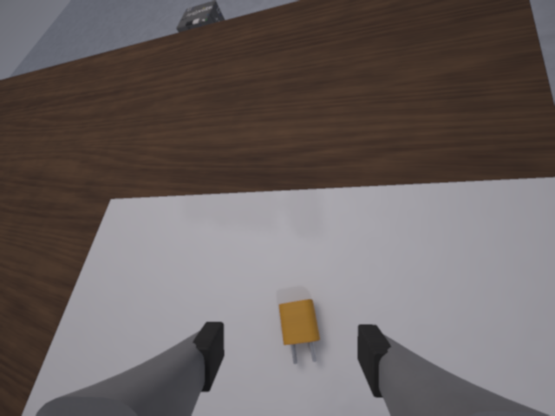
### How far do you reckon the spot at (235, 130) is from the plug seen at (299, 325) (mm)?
Roughly 315 millimeters.

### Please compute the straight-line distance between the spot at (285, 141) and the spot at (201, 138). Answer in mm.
164 millimeters

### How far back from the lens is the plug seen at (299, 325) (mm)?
Approximately 232 millimeters.

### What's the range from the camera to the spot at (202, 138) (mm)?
Approximately 425 millimeters.

